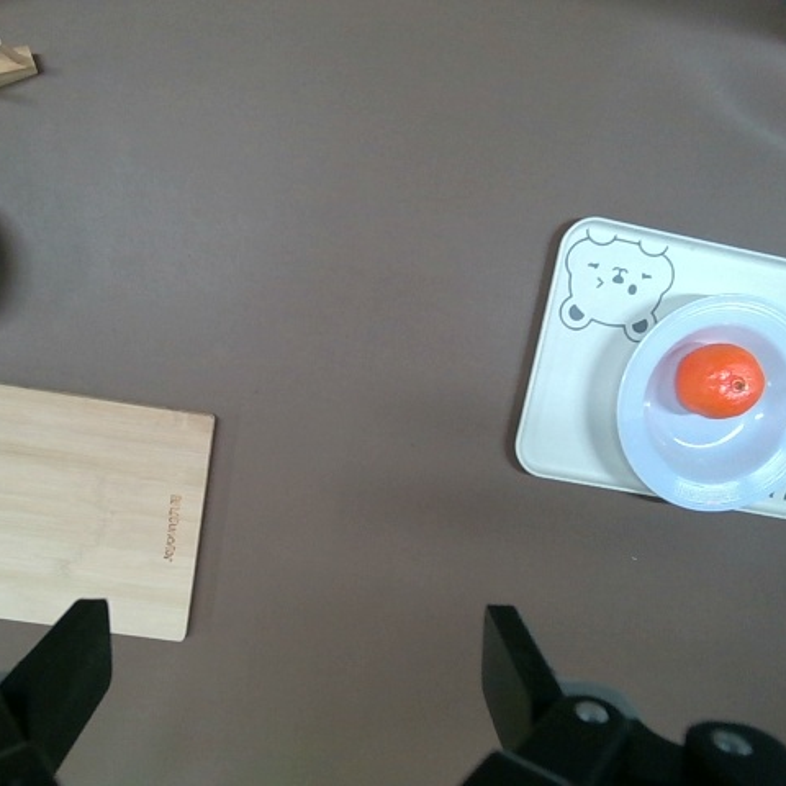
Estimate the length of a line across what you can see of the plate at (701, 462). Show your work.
Actual size: about 22.5 cm
Opposite edges: (722, 295), (722, 510)
Size in pixels = 510 - 295 = 215 px
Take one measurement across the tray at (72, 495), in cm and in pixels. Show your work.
Actual size: about 23.6 cm
Opposite edges: (11, 617), (42, 391)
Size in pixels = sqrt((42 - 11)^2 + (617 - 391)^2) = 228 px
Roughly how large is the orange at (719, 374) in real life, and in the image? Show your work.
Actual size: about 7.2 cm
Opposite edges: (719, 344), (719, 418)
Size in pixels = 418 - 344 = 74 px
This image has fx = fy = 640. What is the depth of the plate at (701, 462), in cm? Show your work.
Depth = focal length * actual size / size in pixels = 640 * 22.5 / 215 = 67.0 cm
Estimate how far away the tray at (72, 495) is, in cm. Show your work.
Depth = focal length * actual size / size in pixels = 640 * 23.6 / 228 = 66.2 cm
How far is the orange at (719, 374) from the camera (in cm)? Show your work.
Depth = focal length * actual size / size in pixels = 640 * 7.2 / 74 = 62.3 cm
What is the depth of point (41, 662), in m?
0.120
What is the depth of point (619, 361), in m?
0.652
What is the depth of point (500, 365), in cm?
64.8
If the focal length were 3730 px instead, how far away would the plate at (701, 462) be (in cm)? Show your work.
Depth = focal length * actual size / size in pixels = 3730 * 22.5 / 215 = 390.3 cm
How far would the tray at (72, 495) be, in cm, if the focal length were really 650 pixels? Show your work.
Depth = focal length * actual size / size in pixels = 650 * 23.6 / 228 = 67.3 cm
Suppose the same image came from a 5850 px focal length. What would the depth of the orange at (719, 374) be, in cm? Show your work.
Depth = focal length * actual size / size in pixels = 5850 * 7.2 / 74 = 569.2 cm
